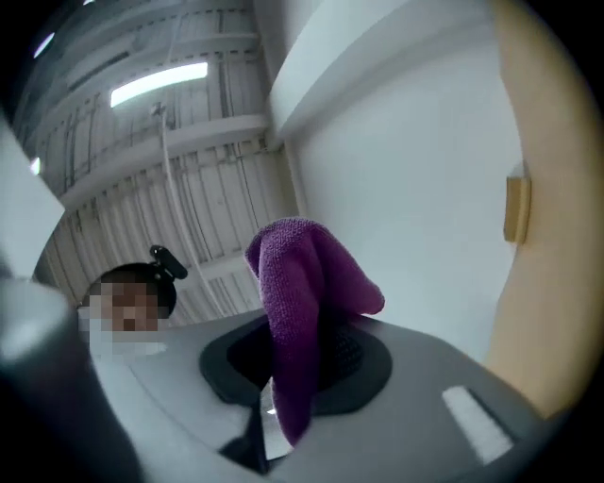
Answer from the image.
Query: how far away is the spot at column 362, row 206 from the camera in this shot
I need it in cm.
Result: It's 96.8 centimeters away.
Query: how far away is the spot at column 196, row 234 from the camera in this shot
I need it in cm.
Result: It's 153.7 centimeters away.
Query: how far away is the spot at column 192, row 152 from the camera in this shot
I need it in cm.
Result: It's 134.0 centimeters away.
Query: how far away is the spot at column 284, row 338 from the camera in this shot
I need it in cm.
Result: It's 6.6 centimeters away.
Query: how far away is the spot at column 239, row 225 from the camera in this shot
I need it in cm.
Result: It's 174.6 centimeters away.
Query: how far away is the spot at column 374, row 195 from the camera in this shot
I need it in cm.
Result: It's 85.5 centimeters away.
Query: Q: distance between the spot at column 196, row 234 and the spot at column 362, row 206 (cm)?
Result: Around 182.0 centimeters.
